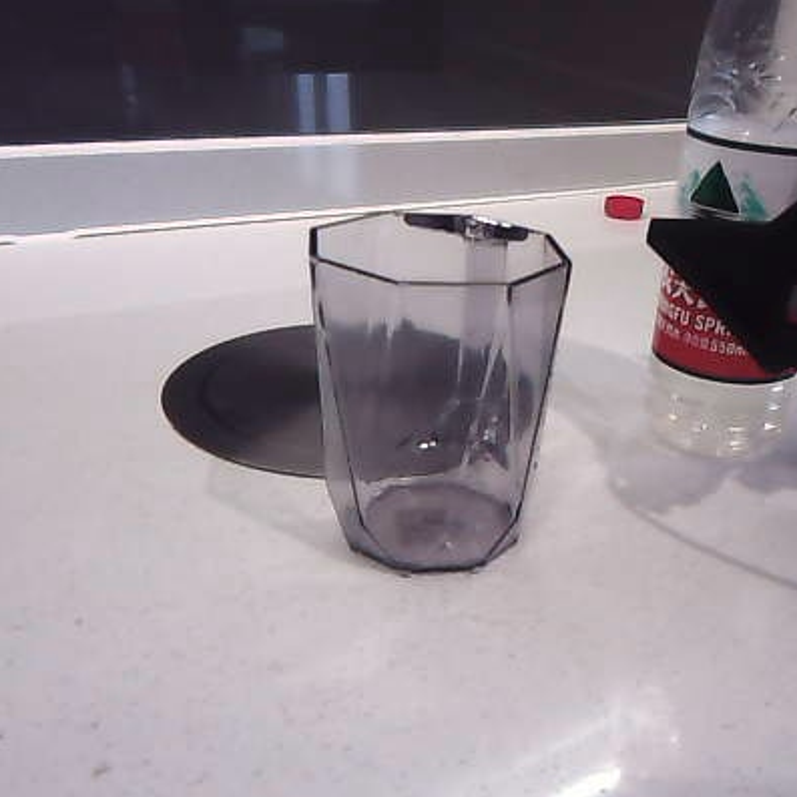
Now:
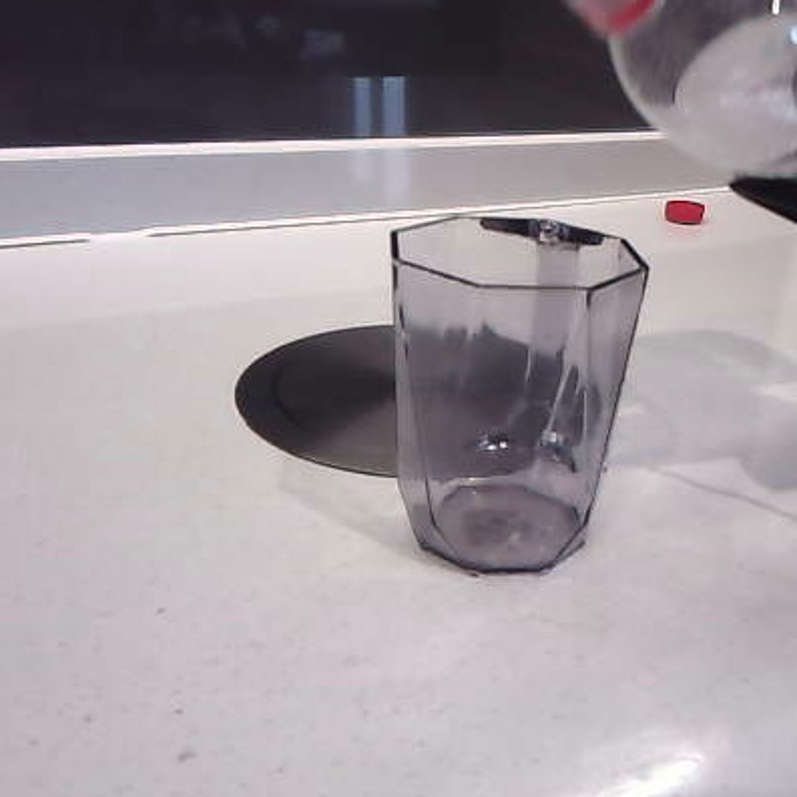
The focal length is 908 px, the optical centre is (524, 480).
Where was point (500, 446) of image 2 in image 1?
[431, 445]
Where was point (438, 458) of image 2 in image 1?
[367, 459]
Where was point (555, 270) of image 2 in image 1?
[482, 265]
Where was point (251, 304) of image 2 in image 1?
[182, 305]
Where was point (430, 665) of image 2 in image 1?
[358, 668]
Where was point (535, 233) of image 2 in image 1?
[460, 229]
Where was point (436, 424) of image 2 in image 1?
[360, 424]
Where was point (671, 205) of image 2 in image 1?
[610, 201]
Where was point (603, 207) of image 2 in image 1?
[539, 203]
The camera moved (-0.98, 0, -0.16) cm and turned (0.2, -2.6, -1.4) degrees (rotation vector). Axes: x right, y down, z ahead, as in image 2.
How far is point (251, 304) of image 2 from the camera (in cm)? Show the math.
Match in image 1: (182, 305)
Lens distortion: small
Without the rotation = (182, 305) rotated by (-0.2, 2.6, 1.4) degrees = (233, 303)
Parallax in x = 233 - 251 = -18 px
Pixels from centre = 233 - 524 = -291 px
Depth = (focal length · move right - pixels from centre · move ahead) / parallax = (908 · (-0.98) - (-291) · (-0.16)) / (-18) = (-889.84 - 46.56) / (-18) = -936.4 / (-18) = 52.0 cm
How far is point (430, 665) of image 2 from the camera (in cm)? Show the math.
Match in image 1: (358, 668)
Lens distortion: small
Without the rotation = (358, 668) rotated by (-0.2, 2.6, 1.4) degrees = (396, 666)
Parallax in x = 396 - 430 = -34 px
Pixels from centre = 396 - 524 = -128 px
Depth = (focal length · move right - pixels from centre · move ahead) / parallax = (908 · (-0.98) - (-128) · (-0.16)) / (-34) = (-889.84 - 20.48) / (-34) = -910.32 / (-34) = 26.8 cm
